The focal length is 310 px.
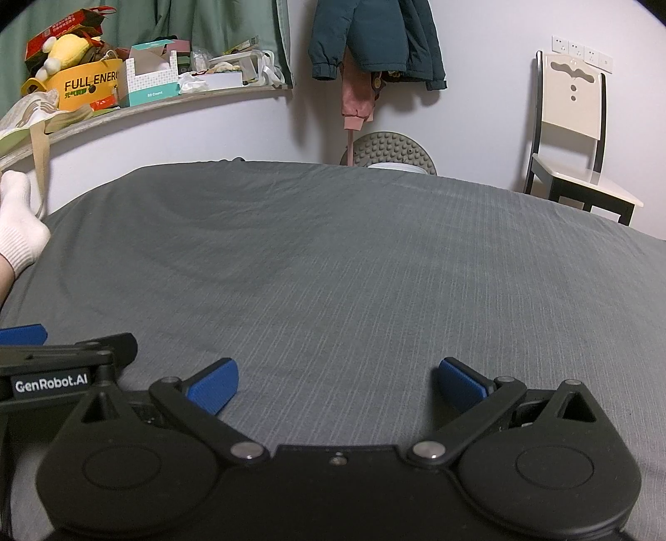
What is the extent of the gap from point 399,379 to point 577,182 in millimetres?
1077

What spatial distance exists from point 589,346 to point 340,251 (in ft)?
0.74

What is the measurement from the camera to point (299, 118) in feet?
4.10

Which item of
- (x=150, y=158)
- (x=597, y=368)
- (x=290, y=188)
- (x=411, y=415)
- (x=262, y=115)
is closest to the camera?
(x=411, y=415)

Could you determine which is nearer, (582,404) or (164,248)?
(582,404)

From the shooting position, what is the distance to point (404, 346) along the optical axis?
0.606 ft

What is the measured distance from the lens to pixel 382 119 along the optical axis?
1412mm

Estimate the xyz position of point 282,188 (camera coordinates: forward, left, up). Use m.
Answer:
(0.395, 0.077, 0.134)

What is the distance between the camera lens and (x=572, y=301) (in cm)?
21.2

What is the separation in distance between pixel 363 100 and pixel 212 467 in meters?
1.33

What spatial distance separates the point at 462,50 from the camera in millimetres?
1038

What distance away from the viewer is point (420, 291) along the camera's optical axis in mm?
229

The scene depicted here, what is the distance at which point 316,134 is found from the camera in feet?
4.70

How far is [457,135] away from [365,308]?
1480 mm

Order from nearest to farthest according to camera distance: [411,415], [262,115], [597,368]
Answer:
1. [411,415]
2. [597,368]
3. [262,115]

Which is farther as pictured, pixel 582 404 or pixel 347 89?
pixel 347 89

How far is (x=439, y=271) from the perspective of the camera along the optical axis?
0.25m

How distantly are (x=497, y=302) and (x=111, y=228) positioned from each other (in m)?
0.45

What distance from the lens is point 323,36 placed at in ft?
2.49

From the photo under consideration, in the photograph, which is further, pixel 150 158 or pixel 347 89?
pixel 347 89

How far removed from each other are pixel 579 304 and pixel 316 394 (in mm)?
233

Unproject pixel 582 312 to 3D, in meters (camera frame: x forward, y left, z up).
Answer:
(0.199, -0.205, -0.021)

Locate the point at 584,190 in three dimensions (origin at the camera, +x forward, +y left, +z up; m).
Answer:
(0.779, -0.855, 0.340)
